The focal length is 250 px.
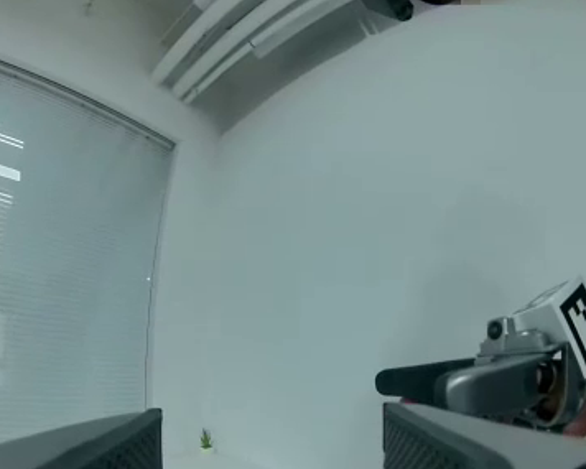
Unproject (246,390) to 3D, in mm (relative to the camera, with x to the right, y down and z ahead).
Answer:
(-181, 608, 833)

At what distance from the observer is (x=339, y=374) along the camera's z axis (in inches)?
26.52

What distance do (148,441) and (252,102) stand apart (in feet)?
6.073

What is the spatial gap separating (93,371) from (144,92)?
1.462m

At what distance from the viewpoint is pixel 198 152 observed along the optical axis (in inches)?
58.06

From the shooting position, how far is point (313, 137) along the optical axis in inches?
44.88

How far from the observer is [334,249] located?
33.85 inches

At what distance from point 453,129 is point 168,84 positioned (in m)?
1.590

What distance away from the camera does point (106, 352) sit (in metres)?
0.721

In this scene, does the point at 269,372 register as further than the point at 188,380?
No

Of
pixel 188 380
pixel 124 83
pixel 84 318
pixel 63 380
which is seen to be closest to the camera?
pixel 63 380

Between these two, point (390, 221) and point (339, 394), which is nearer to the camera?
point (339, 394)

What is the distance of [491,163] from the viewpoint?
2.155 ft

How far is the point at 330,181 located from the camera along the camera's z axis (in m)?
0.986

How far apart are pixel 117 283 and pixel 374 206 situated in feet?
3.381

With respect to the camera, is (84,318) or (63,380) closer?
(63,380)

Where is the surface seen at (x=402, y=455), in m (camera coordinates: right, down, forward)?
(0.039, 0.071, 0.059)

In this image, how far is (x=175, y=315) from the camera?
1010 mm

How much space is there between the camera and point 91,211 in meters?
0.864

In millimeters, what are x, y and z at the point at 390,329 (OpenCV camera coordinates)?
(284, 263, 650)

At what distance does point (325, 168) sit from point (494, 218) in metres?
0.633

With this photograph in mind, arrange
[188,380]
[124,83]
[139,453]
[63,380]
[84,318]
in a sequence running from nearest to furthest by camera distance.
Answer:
1. [139,453]
2. [63,380]
3. [84,318]
4. [188,380]
5. [124,83]

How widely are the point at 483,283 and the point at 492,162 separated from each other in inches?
14.77
